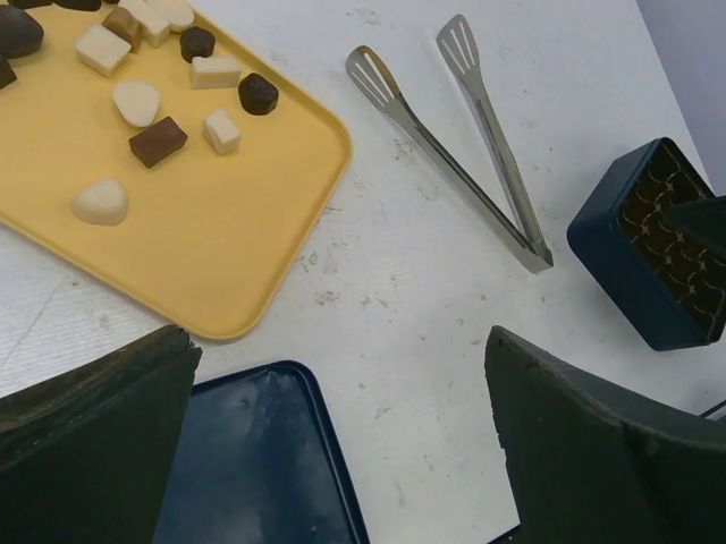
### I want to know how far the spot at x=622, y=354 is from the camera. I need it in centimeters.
Close to 53.3 cm.

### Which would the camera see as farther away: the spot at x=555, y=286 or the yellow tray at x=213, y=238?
The more distant is the spot at x=555, y=286.

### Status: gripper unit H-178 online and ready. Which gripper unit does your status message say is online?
H-178

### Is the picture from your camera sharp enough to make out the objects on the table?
Yes, reasonably sharp.

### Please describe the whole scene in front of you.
A white, slightly marked surface holds a yellow tray with dark, brown and cream-coloured pieces that look like chocolates. Metal tongs with slotted ends lie beside it, with a dark blue tray at the bottom and a dark blue box with a brown sectioned interior at the right. Dark gripper fingers reach in from the lower edge.

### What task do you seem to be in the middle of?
You seem to be set up to sort or pack chocolate-like pieces.

